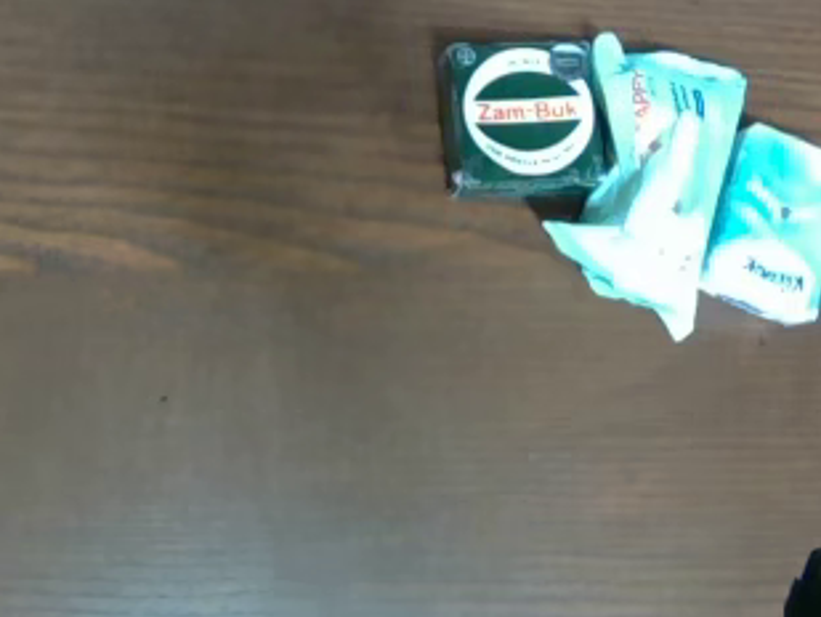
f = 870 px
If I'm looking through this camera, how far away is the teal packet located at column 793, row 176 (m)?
0.365 m

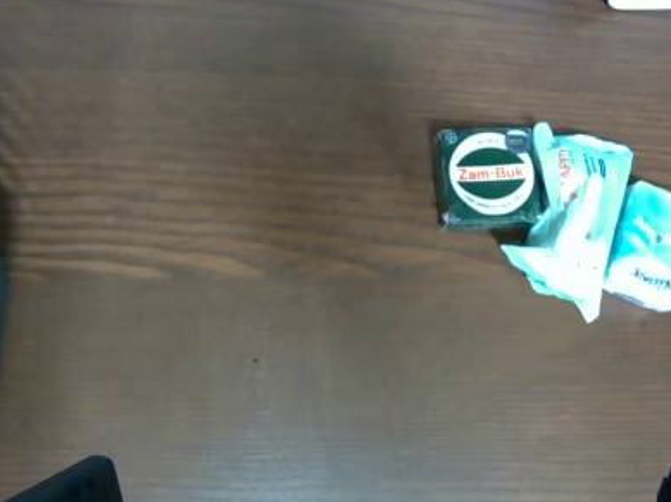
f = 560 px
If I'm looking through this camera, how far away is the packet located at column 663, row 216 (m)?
0.365 m

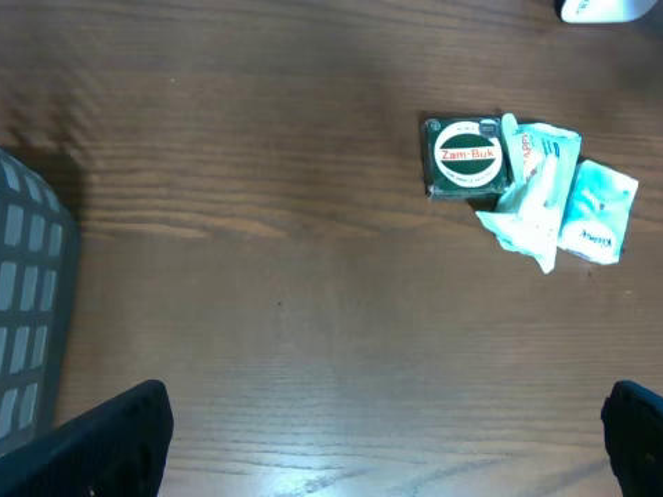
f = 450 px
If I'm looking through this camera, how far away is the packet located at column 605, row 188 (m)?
0.365 m

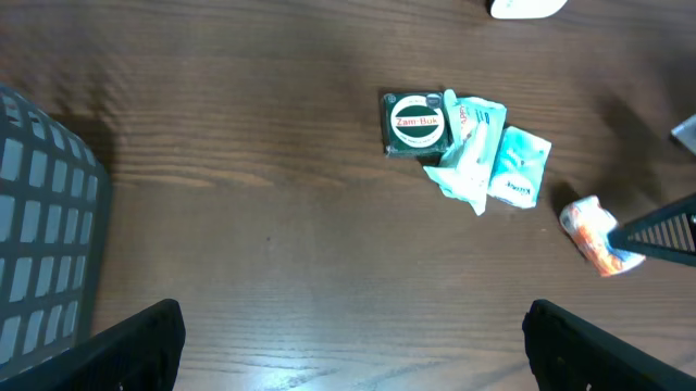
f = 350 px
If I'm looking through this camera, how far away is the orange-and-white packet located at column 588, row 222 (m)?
0.354 m

